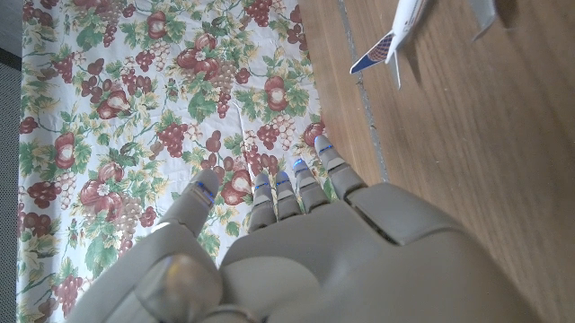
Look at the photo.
1. distance point [50, 90] and point [258, 144]
Use centimetres. Digits only.
61.7
2. dist point [461, 165] to point [124, 49] in centimetres? Digits only.
80.2
3. Point to an airplane.
[400, 36]
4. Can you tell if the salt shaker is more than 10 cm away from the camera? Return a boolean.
Not visible.
